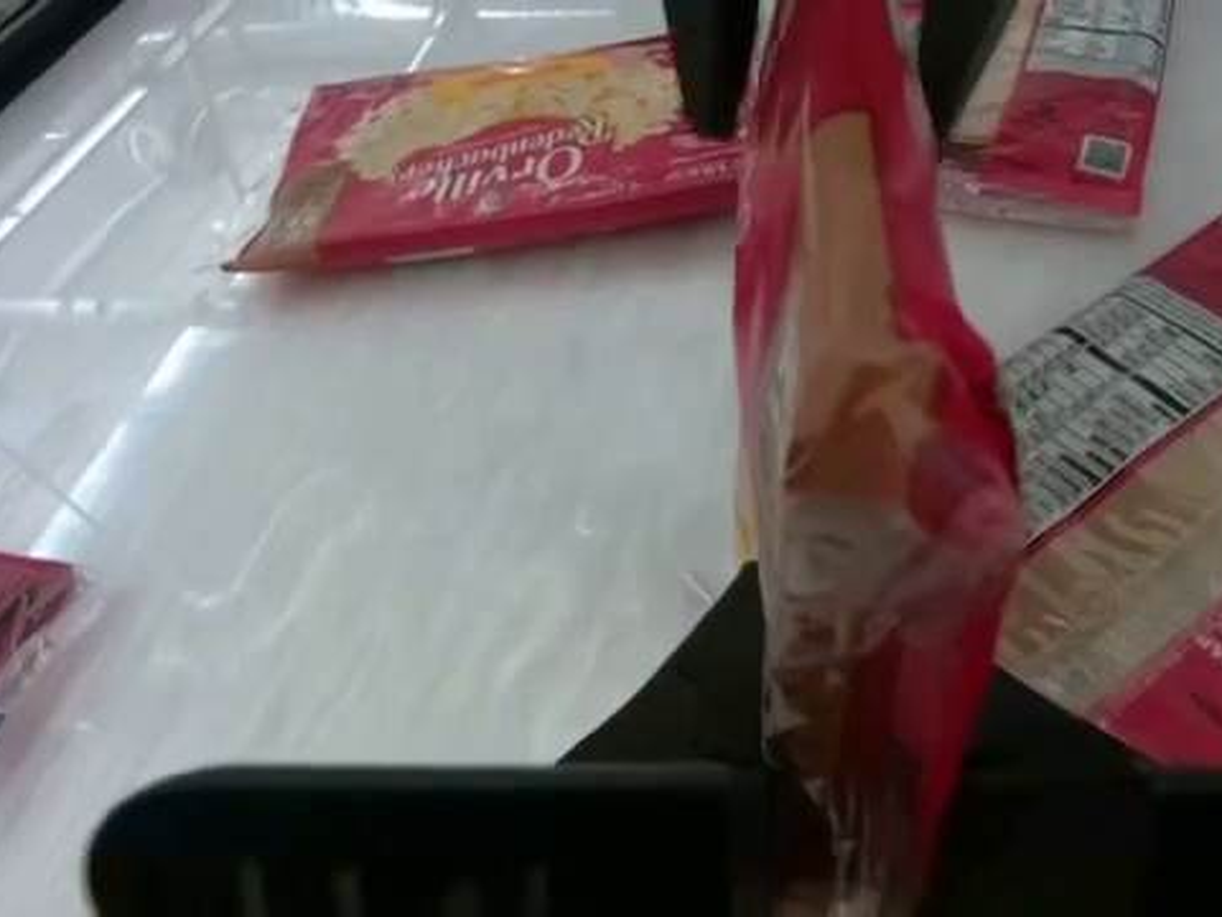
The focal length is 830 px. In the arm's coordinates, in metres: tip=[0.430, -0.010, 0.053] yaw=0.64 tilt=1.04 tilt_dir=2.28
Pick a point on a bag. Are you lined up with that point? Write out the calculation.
Bag: pixel (859, 434)
Going straight down, the gripper lands at: (800, 610)
Error right in the image: about 0.006 m
Error up in the image: about -0.019 m (measured in the arm's xy plane; from this camera angle, the point appears above the landing spot)
Image right, in the arm's axes = (cos(yaw), sin(yaw)) = (cos(0.64), sin(0.64)) = (0.802, 0.597)
Image up, in the arm's axes = (-sin(yaw), cos(yaw)) = (-0.597, 0.802)
Move = error right * image right + error up * image up = 0.006 * (0.802, 0.597) + (-0.019) * (-0.597, 0.802) = (0.016, -0.012) m
Target = tip + move = (0.430, -0.010) + (0.016, -0.012) = (0.446, -0.022) m
Distance to move = sqrt(0.016^2 + (-0.012)^2) = 0.02000 m
Lined up (within 0.02 m)? 0.02000 >= 0.02, so no
